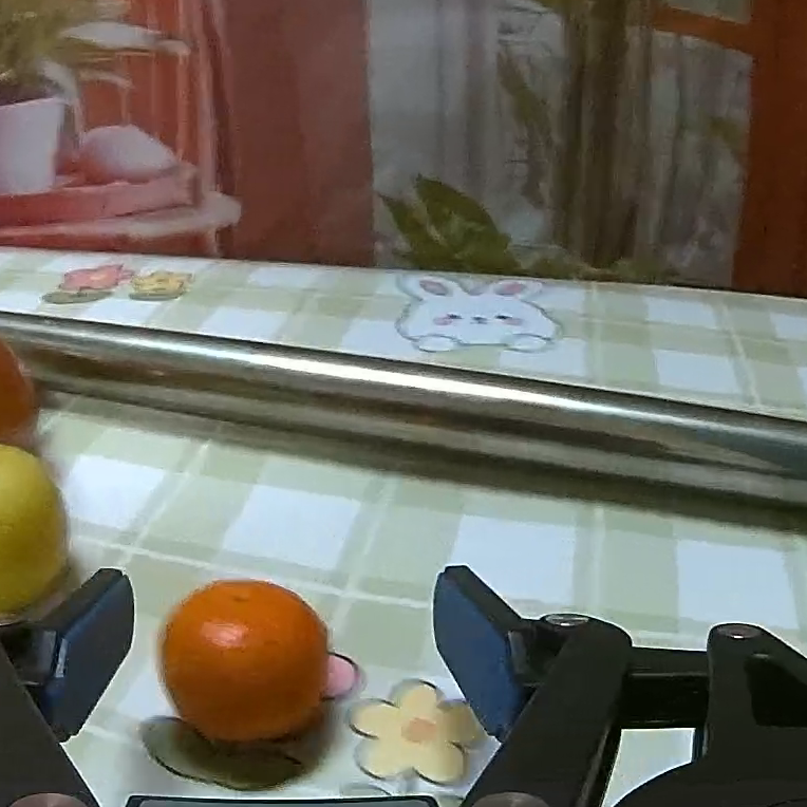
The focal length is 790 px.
Q: I'm about to grab the small tangerine. How wide is it?
A: 0.04 metres
Q: Depth of the small tangerine from the viewer?
A: 0.16 metres
